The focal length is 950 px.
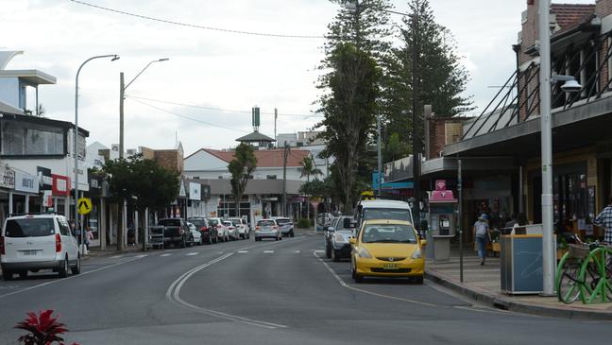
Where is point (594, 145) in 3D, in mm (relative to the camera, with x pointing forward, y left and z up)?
(28157, -8591, 816)

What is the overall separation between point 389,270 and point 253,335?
11.4 metres

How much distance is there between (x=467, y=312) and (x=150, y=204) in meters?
38.7

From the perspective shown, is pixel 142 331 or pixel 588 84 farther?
pixel 588 84

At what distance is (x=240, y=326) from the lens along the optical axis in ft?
47.6

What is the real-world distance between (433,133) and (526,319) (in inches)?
1296

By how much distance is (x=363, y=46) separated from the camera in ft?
218

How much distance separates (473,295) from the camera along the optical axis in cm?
2062

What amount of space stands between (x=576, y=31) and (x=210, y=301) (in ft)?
50.5

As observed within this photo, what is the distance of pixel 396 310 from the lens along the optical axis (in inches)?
688

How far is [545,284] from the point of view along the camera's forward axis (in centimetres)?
1862

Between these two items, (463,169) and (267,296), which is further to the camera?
(463,169)

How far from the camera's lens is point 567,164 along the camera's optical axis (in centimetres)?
3058

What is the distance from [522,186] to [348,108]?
17109mm

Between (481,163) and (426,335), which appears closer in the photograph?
(426,335)

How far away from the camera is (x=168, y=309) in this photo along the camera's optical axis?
57.5ft

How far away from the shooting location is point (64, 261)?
2920 cm

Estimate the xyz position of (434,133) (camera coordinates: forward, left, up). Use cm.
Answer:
(4834, -659, 198)

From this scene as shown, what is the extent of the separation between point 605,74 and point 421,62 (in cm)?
4723

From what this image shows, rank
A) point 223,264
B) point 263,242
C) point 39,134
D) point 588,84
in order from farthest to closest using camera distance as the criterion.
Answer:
point 263,242 > point 39,134 > point 223,264 > point 588,84

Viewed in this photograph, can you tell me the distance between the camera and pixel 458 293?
22.1 m

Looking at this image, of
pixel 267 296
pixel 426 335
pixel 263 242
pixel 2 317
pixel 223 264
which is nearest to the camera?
pixel 426 335

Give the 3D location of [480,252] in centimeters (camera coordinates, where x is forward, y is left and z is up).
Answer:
(2984, -550, -253)
